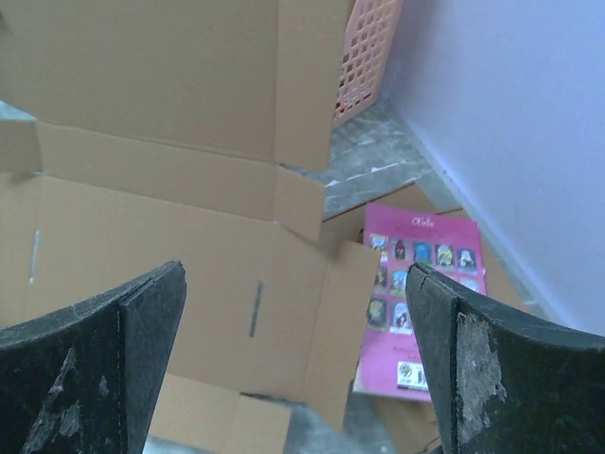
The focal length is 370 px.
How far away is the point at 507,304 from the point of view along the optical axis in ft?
1.231

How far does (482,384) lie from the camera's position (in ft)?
0.275

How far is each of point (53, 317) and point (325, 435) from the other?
36.4 centimetres

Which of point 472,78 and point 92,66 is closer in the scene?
point 92,66

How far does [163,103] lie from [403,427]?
373 mm

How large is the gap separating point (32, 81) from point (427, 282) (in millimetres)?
391

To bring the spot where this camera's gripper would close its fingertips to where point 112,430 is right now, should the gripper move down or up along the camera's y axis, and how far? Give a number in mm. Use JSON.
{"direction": "down", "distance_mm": 36}

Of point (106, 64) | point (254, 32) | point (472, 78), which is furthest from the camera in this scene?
point (472, 78)

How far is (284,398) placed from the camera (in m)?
0.383

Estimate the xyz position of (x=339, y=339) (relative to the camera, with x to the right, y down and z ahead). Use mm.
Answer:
(28, 107, 345)

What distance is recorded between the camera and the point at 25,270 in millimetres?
407

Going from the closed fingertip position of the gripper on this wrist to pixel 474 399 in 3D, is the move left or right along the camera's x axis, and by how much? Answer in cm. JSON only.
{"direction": "right", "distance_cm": 4.3}

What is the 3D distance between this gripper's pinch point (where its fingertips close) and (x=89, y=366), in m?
0.082

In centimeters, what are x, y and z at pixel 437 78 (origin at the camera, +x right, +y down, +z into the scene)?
(19.7, -22.5, 57.0)

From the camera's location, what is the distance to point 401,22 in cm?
60.0

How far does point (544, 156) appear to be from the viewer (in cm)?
44.2

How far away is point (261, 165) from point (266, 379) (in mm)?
215

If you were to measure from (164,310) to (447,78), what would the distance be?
1.805ft

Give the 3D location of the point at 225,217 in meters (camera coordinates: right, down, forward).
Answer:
(-0.084, -0.007, 0.371)

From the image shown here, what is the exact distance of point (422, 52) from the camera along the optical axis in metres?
0.580

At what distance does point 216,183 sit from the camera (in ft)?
1.173

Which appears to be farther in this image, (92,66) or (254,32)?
(92,66)

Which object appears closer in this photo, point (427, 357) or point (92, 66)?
point (427, 357)

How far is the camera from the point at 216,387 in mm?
374

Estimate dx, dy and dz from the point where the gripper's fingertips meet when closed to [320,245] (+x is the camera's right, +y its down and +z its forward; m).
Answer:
(0.014, 0.004, 0.214)

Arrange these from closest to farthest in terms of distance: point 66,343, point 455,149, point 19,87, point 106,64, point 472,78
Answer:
point 66,343 → point 106,64 → point 19,87 → point 472,78 → point 455,149

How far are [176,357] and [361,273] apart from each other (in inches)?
8.47
